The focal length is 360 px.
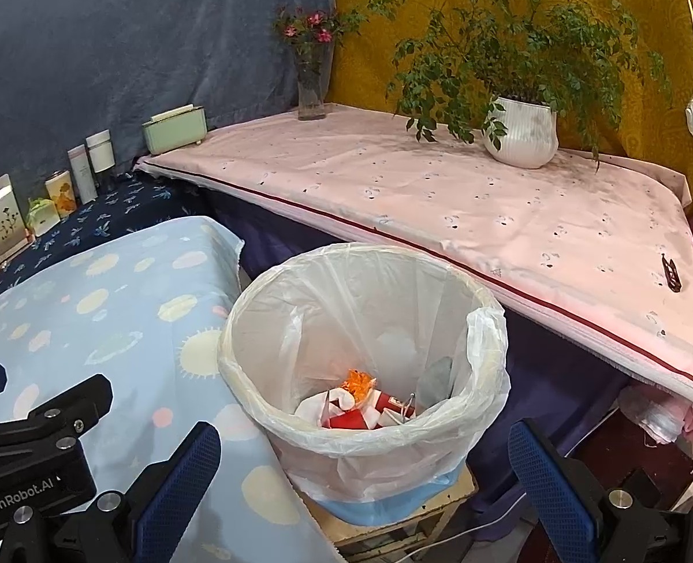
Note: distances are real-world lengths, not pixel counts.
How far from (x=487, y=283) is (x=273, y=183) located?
14.32 inches

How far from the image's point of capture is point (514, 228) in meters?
0.401

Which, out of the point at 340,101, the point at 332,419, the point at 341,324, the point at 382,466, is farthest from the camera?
the point at 340,101

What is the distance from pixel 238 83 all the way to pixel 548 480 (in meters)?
1.371

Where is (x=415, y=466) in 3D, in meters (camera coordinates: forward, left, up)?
(0.244, -0.052, -0.141)

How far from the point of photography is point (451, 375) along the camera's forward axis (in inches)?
14.42

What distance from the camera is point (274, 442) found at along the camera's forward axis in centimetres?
24.7

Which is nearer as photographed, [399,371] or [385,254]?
[385,254]

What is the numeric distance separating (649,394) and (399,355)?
31.8cm

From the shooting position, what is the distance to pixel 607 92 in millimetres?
386

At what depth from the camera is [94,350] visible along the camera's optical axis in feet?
1.030

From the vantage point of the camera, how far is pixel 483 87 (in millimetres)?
662

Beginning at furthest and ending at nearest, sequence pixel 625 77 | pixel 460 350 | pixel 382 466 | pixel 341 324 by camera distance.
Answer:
pixel 625 77
pixel 341 324
pixel 460 350
pixel 382 466

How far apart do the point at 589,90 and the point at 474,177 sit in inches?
11.00

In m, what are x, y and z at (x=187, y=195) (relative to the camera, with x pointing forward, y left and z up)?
(0.877, 0.423, 0.239)

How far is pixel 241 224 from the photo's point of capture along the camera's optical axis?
91.9cm

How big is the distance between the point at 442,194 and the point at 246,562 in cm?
48.7

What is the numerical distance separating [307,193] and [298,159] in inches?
8.99

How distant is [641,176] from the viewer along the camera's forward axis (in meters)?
0.606

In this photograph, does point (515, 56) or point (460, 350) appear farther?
point (515, 56)

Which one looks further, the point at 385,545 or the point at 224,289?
the point at 385,545

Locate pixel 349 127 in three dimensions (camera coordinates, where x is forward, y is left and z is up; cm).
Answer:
(95.8, -0.3, 44.2)

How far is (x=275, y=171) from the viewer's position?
574mm
